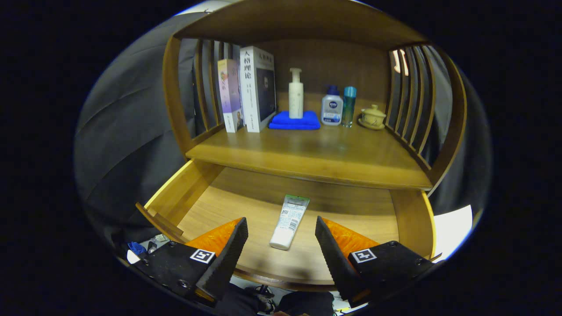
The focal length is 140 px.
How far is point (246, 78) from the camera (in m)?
0.26
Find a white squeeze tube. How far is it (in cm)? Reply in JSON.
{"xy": [295, 203], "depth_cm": 28.2}
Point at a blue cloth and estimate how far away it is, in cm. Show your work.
Position in the image: (282, 123)
Edge pixels: (271, 120), (318, 120)
Apparent size = 318 - 271 = 47 px
True size ~ 12.4 cm
Distance = focal length * true size / apparent size = 140 * 12.4 / 47 = 36.9 cm
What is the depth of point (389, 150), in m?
0.26
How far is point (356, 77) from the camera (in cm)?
33.9
